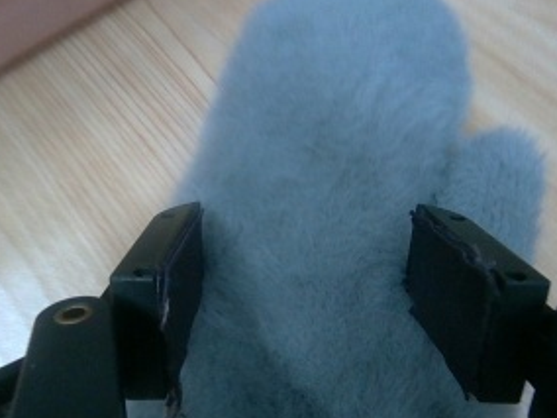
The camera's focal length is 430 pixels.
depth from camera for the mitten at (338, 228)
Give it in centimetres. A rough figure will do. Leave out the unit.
11
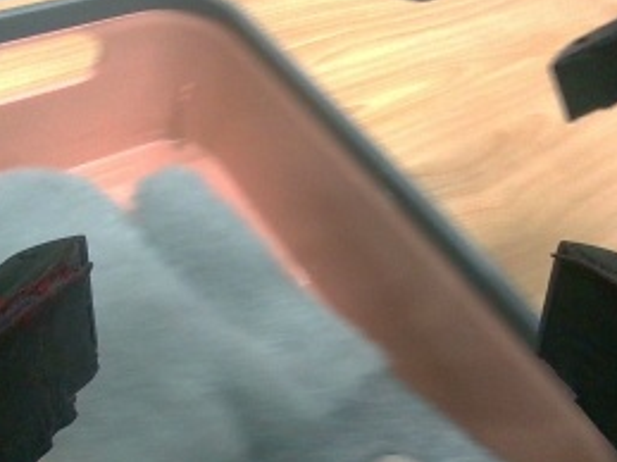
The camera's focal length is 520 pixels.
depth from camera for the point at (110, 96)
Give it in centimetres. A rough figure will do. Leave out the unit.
25
